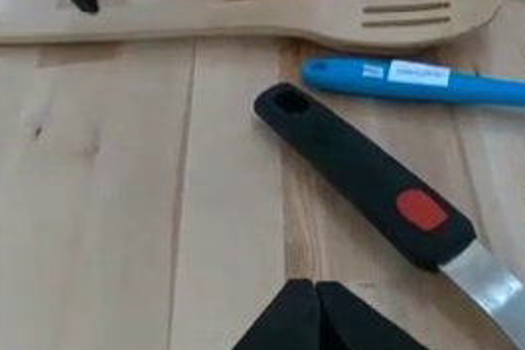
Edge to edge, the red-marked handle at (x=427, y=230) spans 2.4 cm.
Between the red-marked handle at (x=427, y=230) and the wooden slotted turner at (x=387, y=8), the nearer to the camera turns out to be the red-marked handle.
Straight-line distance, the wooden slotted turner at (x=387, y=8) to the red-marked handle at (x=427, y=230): 14.0 cm.
